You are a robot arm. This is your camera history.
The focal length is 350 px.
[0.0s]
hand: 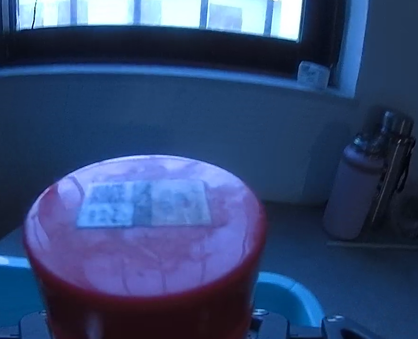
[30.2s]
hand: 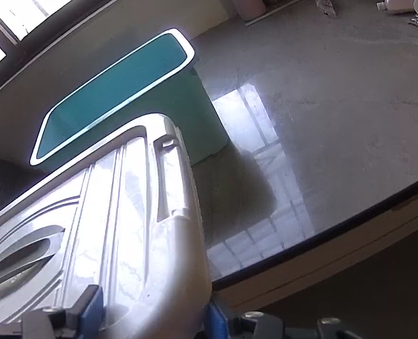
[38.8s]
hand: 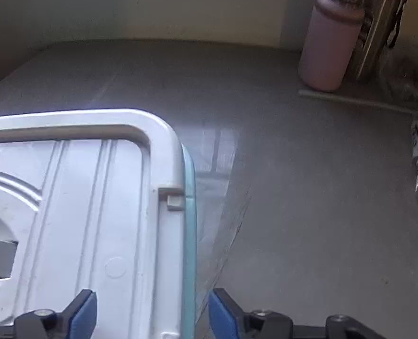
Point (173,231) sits 19.5 centimeters from the camera.
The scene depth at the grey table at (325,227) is 44.0 centimeters.
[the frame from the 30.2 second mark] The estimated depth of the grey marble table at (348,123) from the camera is 50.0 centimeters.
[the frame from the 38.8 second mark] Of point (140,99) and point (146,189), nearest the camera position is point (146,189).
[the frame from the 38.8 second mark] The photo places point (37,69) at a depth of 62.2 centimeters.
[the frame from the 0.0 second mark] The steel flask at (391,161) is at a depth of 62.6 centimeters.
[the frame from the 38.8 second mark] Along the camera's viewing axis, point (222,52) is 66.5 centimeters out.
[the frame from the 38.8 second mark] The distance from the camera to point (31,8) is 61.6 centimeters.
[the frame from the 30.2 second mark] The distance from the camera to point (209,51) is 94.5 centimeters.
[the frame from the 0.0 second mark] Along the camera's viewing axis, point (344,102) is 64.7 centimeters out.
